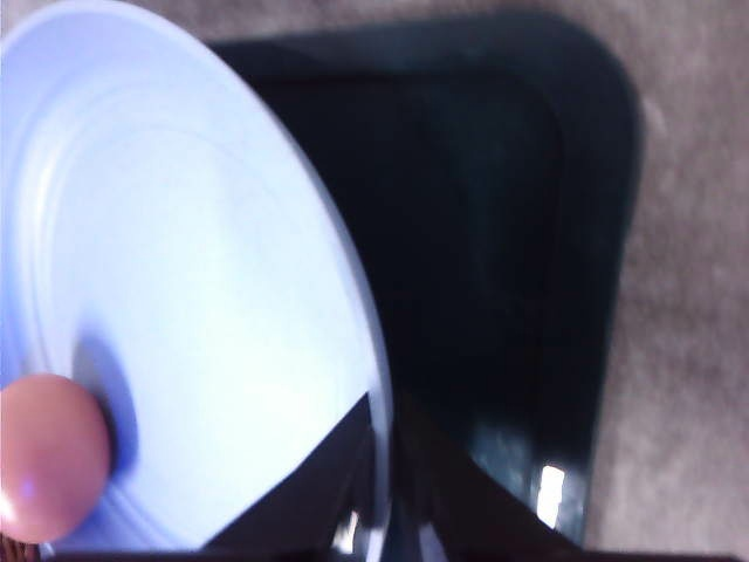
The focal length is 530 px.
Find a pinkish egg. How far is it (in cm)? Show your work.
Position in the image: (53, 426)
Edges: (55, 375), (55, 539)
Apparent size = 539 - 375 = 164 px
Real size ≈ 5.5 cm
Distance = focal length * real size / apparent size = 530 * 5.5 / 164 = 17.8 cm
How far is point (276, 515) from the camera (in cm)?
7.2
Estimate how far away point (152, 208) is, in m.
0.159
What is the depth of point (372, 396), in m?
0.107
